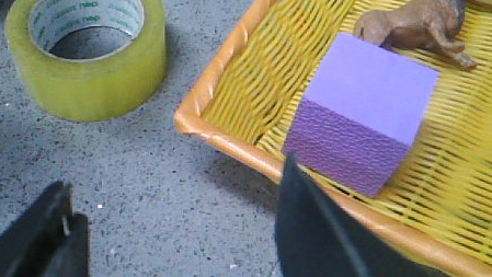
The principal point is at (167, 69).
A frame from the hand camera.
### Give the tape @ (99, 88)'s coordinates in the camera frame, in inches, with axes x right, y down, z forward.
(-1.8, 0.5, 13.9)

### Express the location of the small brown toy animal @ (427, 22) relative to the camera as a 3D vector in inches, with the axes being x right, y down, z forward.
(7.2, -1.3, 14.9)

